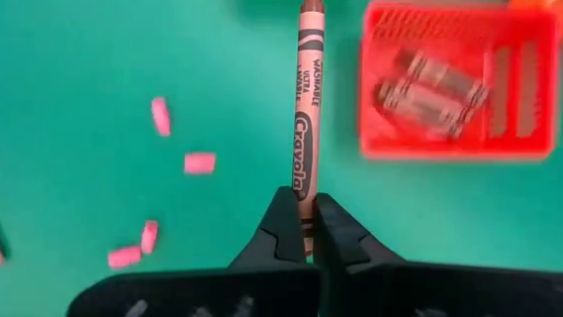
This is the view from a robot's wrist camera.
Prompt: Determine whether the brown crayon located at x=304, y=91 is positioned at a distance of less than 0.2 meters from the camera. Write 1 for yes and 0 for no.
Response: 1

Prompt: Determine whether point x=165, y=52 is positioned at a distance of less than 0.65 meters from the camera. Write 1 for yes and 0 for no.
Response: 1

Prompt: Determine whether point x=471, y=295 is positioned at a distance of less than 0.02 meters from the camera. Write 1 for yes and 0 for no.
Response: 0

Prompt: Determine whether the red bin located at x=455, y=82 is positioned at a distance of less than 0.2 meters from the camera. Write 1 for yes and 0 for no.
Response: 0

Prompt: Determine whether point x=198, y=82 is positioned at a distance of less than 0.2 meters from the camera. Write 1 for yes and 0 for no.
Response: 0

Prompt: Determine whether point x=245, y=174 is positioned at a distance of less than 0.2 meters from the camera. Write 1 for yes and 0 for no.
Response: 0

